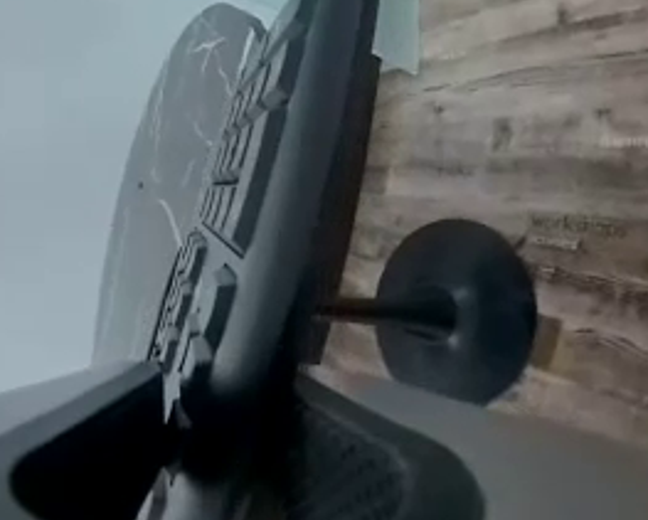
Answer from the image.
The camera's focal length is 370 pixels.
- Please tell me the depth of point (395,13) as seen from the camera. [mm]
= 989
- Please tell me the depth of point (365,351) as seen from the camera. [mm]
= 1125
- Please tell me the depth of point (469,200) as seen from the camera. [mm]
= 916
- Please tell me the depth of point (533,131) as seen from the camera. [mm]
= 797
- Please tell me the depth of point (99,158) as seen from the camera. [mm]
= 711
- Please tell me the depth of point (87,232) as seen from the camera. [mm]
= 742
